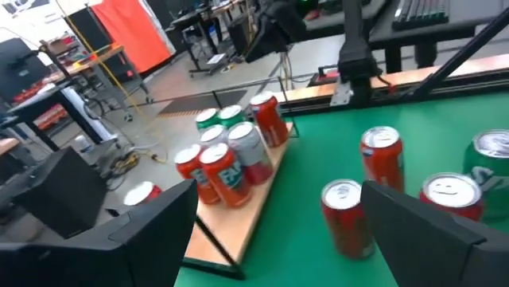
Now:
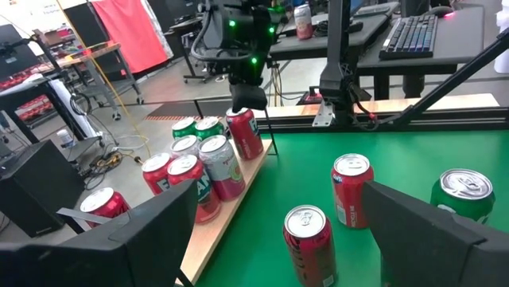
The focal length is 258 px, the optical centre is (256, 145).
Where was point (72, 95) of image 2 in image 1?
[85, 101]
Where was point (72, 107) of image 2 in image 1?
[86, 112]
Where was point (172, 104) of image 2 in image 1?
[181, 100]
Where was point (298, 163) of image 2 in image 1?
[321, 143]
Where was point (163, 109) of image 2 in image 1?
[173, 106]
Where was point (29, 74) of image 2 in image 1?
[41, 85]
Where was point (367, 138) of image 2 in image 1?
[389, 111]
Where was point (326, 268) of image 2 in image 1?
[365, 238]
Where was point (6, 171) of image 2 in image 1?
[35, 179]
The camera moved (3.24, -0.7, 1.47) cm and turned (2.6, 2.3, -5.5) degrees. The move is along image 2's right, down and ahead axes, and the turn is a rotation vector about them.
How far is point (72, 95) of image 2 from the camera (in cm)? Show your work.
Match in image 1: (85, 101)
Lens distortion: small
With the camera's turn undone = (85, 101) rotated by (-2.6, -2.3, 5.5) degrees = (76, 95)
Parallax in x = 76 - 72 = 4 px, too small to triangulate
Estimated depth ≈ 303.3 cm
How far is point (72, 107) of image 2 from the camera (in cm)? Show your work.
Match in image 1: (86, 112)
Lens distortion: small
With the camera's turn undone = (86, 112) rotated by (-2.6, -2.3, 5.5) degrees = (75, 106)
Parallax in x = 75 - 72 = 3 px, too small to triangulate
Estimated depth ≈ 298.2 cm
